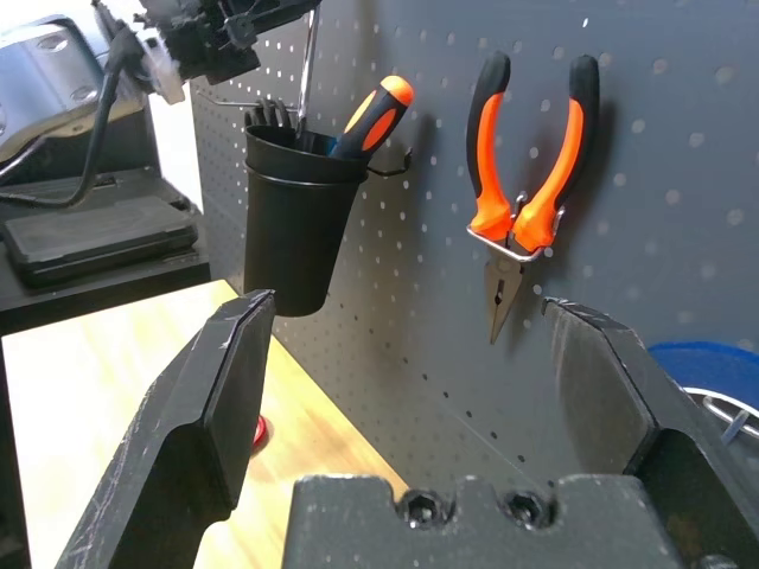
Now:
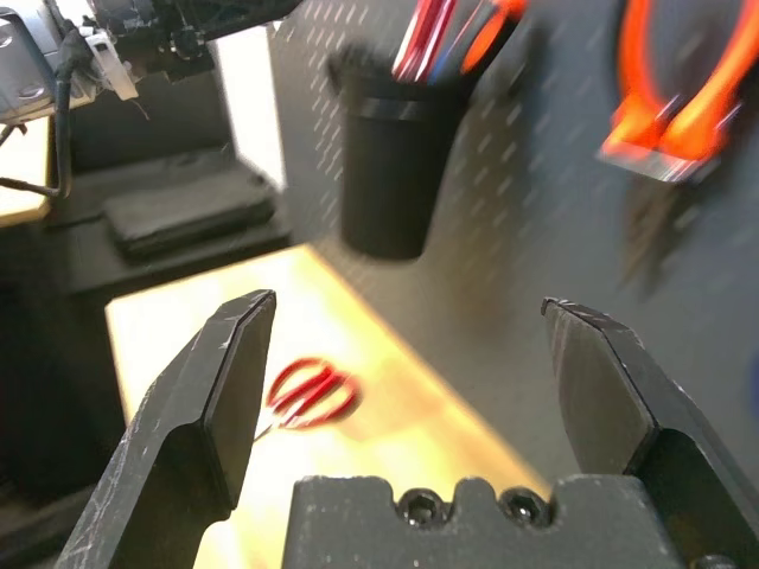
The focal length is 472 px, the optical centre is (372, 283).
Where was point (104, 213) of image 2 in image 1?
[6, 235]
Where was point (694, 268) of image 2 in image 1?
[544, 330]
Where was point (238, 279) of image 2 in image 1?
[151, 312]
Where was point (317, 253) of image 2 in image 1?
[234, 287]
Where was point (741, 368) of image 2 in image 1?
hidden
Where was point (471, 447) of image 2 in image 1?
hidden
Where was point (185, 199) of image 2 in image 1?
[99, 224]
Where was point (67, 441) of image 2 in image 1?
out of view
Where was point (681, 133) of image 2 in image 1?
[526, 223]
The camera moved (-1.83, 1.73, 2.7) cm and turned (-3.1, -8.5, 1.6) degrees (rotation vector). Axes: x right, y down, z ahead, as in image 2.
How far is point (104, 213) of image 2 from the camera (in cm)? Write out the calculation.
Same point in image 1: (6, 235)
Lens distortion: small
Corrected for the turn = (6, 235) rotated by (3.1, 8.5, -1.6) degrees = (104, 223)
Disparity in y = 223 - 213 = 10 px
Pixels from centre = 223 - 283 = -60 px
Depth = (focal length * move down - pixels from centre * move ahead) / disparity = (472 * 1.73 - (-60) * 2.7) / 10 = (816.56 - (-162)) / 10 = 978.56 / 10 = 97.9 cm
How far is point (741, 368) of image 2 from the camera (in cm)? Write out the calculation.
Same point in image 1: hidden, so can't triangulate
Estimated depth: about 22.2 cm
